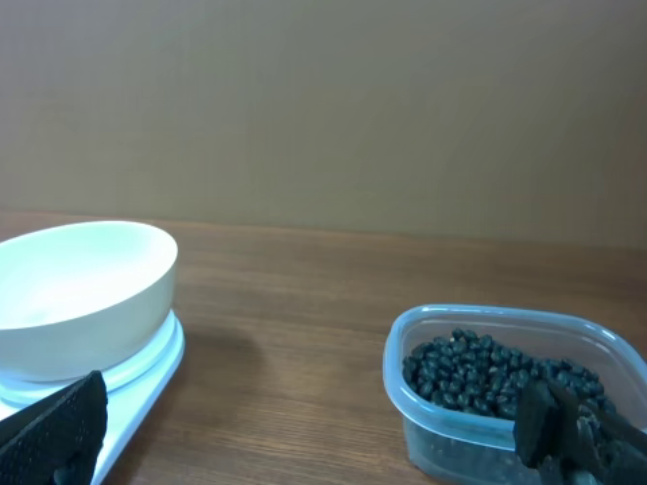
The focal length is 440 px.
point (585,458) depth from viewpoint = 0.08 m
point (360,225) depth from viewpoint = 0.64 m
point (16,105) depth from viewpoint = 0.65 m
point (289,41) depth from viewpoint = 0.55 m
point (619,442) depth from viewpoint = 0.07 m
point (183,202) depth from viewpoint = 0.67 m
